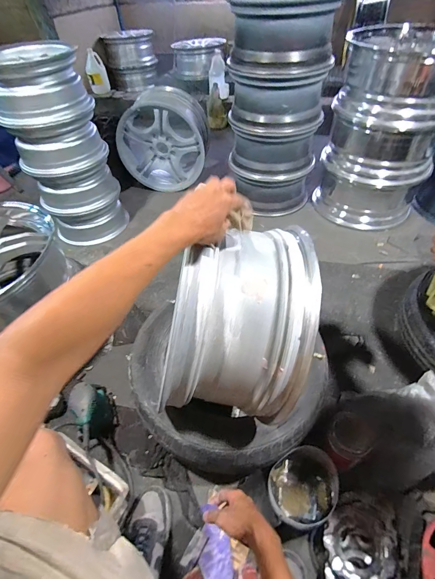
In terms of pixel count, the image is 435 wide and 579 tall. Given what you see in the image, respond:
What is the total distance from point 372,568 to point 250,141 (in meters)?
1.514

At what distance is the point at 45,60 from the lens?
3.276 feet

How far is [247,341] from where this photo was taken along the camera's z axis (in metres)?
0.520

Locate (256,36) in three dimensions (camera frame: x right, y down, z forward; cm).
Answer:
(14.8, -96.2, 112.8)

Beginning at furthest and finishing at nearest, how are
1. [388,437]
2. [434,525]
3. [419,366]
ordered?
[419,366], [388,437], [434,525]

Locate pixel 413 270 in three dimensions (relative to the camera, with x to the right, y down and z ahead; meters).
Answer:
(0.783, -0.075, 1.186)

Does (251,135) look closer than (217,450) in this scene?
No

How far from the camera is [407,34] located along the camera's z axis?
112.5 centimetres

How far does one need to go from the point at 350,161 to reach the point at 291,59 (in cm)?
47.8

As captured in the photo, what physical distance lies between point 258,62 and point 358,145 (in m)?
0.534

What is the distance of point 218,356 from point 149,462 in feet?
1.502

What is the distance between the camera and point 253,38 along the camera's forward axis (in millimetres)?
1133

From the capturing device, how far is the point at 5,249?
2.791 feet

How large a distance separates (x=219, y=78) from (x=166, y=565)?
102.09 inches

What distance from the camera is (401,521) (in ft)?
2.214

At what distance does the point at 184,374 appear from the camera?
0.511 meters

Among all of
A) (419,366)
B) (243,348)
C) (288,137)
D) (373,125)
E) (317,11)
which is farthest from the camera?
(288,137)

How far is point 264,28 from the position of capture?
1102mm

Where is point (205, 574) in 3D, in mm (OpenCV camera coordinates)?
(-25, 604, 627)

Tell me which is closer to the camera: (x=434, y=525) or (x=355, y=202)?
(x=434, y=525)

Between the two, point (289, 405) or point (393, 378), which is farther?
point (393, 378)

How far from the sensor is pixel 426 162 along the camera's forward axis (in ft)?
3.965

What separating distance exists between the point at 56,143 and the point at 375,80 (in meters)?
1.241
